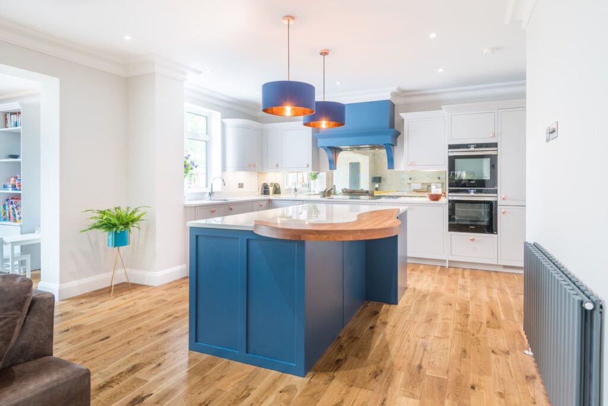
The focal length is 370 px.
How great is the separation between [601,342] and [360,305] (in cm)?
230

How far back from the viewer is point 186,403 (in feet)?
6.28

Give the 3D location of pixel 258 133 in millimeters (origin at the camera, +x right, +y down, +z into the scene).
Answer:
(-803, -1223, 6477)

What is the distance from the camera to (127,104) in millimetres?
4301

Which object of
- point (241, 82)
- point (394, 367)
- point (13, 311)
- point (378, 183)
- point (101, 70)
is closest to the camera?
point (13, 311)

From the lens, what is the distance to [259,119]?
22.9ft

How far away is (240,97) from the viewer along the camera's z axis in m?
5.93

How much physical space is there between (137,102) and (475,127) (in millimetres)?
4235

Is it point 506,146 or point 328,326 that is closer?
point 328,326

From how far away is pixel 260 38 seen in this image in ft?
11.7

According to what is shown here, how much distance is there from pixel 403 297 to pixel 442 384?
1.66m

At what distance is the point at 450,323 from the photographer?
9.96 feet

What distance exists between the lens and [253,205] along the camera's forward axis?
226 inches

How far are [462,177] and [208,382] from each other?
4.10 metres

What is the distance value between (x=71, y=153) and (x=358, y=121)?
3.82m

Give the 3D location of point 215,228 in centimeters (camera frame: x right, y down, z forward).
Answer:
(-58, 17, 243)

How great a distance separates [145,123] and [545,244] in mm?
3981

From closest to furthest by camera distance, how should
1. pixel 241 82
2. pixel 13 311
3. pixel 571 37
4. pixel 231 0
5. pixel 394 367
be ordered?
1. pixel 13 311
2. pixel 571 37
3. pixel 394 367
4. pixel 231 0
5. pixel 241 82

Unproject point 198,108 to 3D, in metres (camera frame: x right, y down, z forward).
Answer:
(-1.62, -1.44, 5.59)

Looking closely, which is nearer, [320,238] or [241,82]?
[320,238]

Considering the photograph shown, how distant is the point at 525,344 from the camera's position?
2.63 meters

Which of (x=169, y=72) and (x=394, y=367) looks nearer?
(x=394, y=367)

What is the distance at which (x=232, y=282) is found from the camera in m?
2.40
